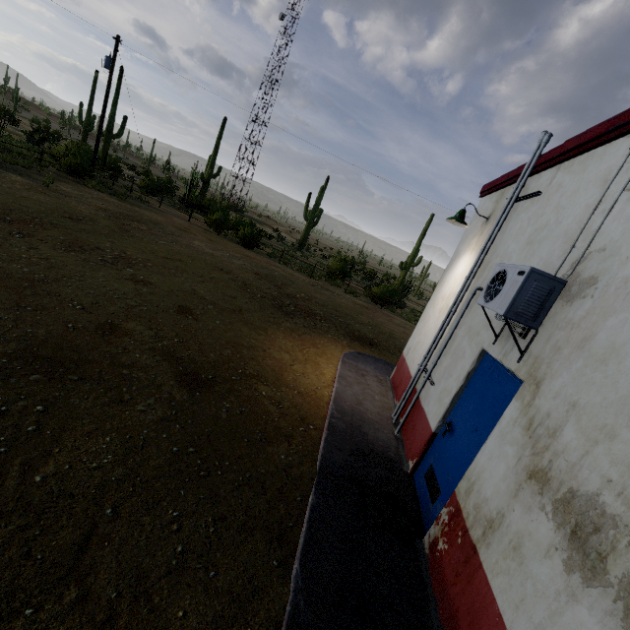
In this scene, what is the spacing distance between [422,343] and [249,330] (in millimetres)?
3965

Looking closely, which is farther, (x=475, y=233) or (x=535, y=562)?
(x=475, y=233)

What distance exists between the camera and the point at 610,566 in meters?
1.76

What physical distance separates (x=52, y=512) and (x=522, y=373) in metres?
4.34

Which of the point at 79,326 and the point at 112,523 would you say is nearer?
the point at 112,523

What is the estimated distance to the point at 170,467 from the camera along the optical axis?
3.27 m

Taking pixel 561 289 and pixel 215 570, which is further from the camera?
pixel 561 289

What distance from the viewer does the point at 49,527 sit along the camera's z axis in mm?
2393

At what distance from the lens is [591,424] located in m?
2.23

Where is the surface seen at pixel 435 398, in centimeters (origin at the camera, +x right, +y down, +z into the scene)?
(190, 131, 496)

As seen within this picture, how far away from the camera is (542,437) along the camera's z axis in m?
2.60

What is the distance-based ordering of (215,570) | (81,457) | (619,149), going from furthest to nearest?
(619,149) → (81,457) → (215,570)

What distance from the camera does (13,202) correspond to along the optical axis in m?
9.64

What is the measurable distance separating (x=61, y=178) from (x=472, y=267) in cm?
2169

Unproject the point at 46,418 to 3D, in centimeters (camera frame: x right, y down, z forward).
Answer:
(-278, 108, 327)

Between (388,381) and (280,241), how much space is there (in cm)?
3599

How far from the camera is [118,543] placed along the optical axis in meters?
2.46

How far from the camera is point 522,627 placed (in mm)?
2096

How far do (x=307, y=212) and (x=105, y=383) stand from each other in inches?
1431

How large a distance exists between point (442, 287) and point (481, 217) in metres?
1.64

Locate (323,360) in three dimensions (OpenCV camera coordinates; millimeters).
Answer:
(206, 1127, 7758)

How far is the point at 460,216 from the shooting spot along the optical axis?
240 inches

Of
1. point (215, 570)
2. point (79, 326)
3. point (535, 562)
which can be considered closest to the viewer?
point (535, 562)
